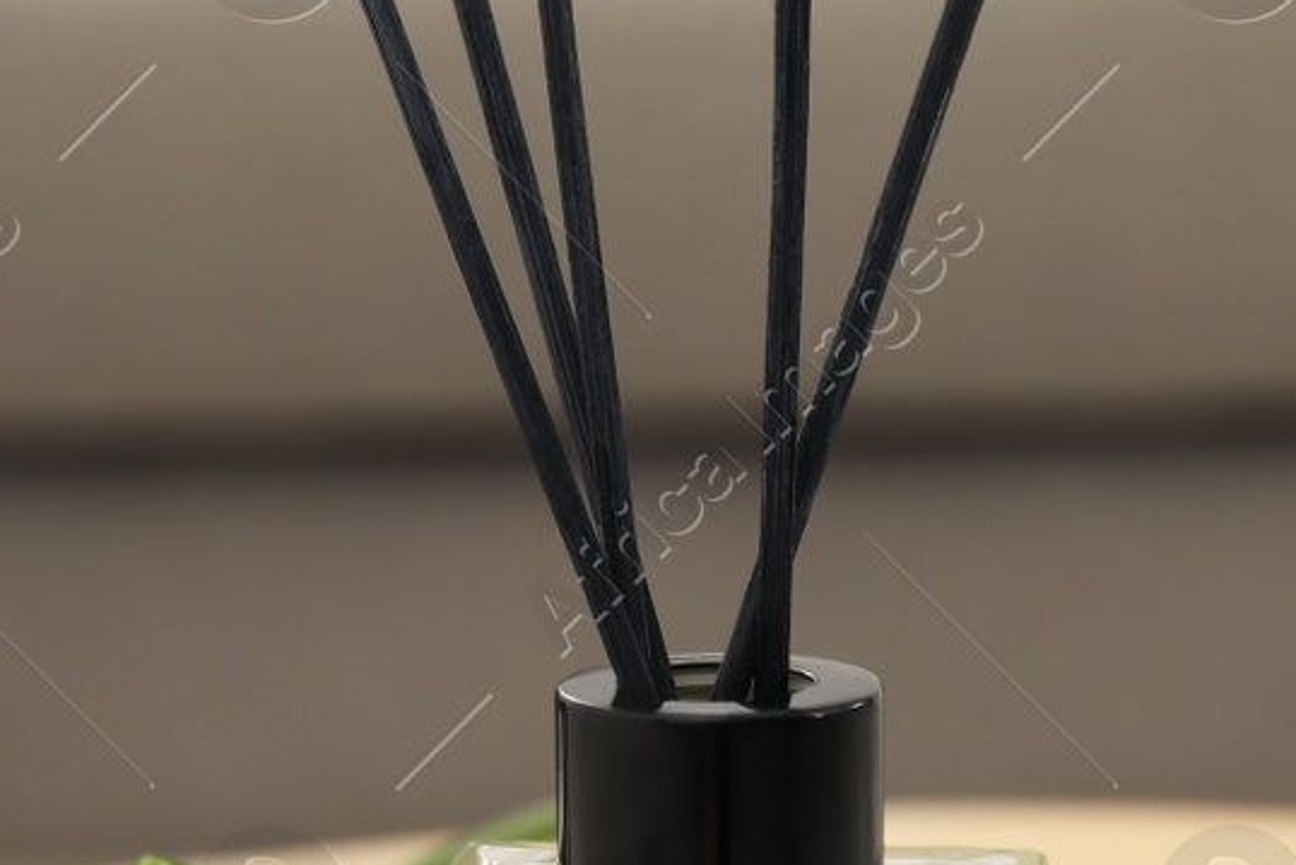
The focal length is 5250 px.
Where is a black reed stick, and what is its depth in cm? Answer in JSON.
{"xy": [786, 8], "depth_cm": 48.2}
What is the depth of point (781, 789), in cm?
47.2
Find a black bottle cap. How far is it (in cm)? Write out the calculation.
Location: (721, 803)
Edges: (555, 805), (882, 796)
Size in the image = sqrt((882 - 555)**2 + (805 - 796)**2) = 327 px
True size ~ 3.0 cm
Distance from the camera = focal length * true size / size in the image = 5250 * 3.0 / 327 = 48.2 cm
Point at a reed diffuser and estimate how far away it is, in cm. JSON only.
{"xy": [721, 803], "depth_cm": 47.1}
